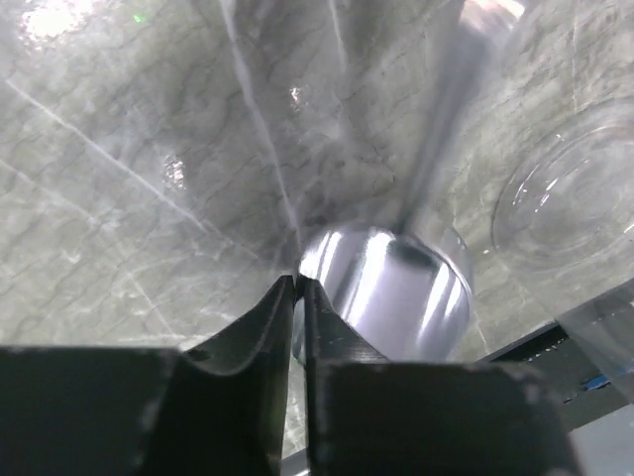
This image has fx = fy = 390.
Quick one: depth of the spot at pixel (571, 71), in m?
0.133 meters
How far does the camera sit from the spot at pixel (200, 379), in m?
0.041 meters
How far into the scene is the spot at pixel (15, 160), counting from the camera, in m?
0.116 meters
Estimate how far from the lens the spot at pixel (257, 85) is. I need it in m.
0.117 meters
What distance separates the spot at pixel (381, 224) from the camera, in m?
0.150 meters
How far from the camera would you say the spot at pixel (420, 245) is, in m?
0.152 meters
